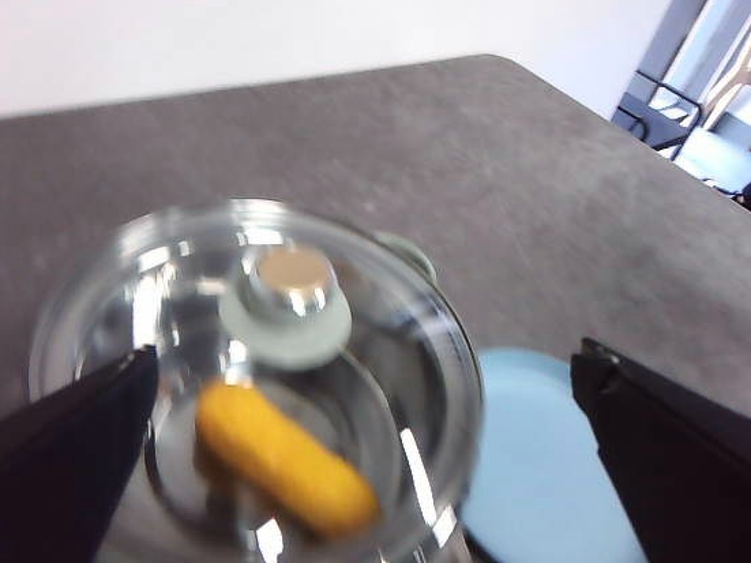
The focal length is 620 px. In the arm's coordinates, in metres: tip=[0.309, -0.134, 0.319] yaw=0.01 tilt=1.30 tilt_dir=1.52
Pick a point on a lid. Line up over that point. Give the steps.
Lid: at (256, 359)
Spot straight below the gripper: below the picture
Gap right in the picture ≈ -0.029 m
Gap up in the picture ≈ 0.134 m
Picture right, in the arm's axes = (cos(yaw), sin(yaw)) = (cos(0.01), sin(0.01)) = (1.000, 0.010)
Picture up, in the arm's axes = (-sin(yaw), cos(yaw)) = (-0.010, 1.000)
Move = gap right × picture right + gap up × picture up = -0.029 × (1.000, 0.010) + 0.134 × (-0.010, 1.000) = (-0.030, 0.134) m
Goal = tip + move = (0.309, -0.134) + (-0.030, 0.134) = (0.279, 0.000) m
Distance to move = √((-0.030)² + 0.134²) = 0.137 m
Lined up before the move (within 0.02 m)? 0.137 ≥ 0.02, so no
